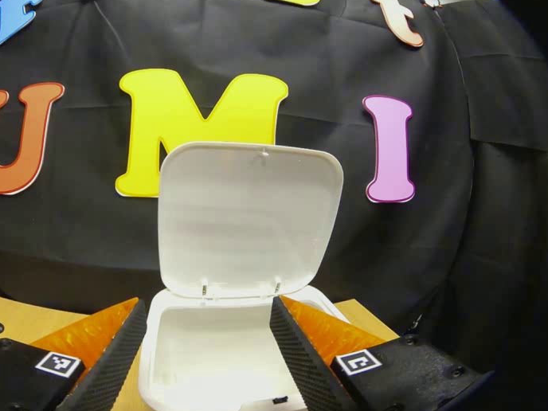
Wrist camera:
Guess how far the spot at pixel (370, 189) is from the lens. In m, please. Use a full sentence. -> Looking through the camera, the spot at pixel (370, 189) is about 0.581 m away.
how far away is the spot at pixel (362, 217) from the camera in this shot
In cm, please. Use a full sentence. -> From the lens, the spot at pixel (362, 217) is about 59.4 cm away.
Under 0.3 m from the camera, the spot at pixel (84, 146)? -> no
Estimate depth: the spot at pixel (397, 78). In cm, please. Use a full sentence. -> The depth of the spot at pixel (397, 78) is 54.4 cm.
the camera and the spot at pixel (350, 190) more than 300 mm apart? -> yes
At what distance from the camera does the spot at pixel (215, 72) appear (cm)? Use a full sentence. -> In camera coordinates, the spot at pixel (215, 72) has a depth of 44.2 cm.
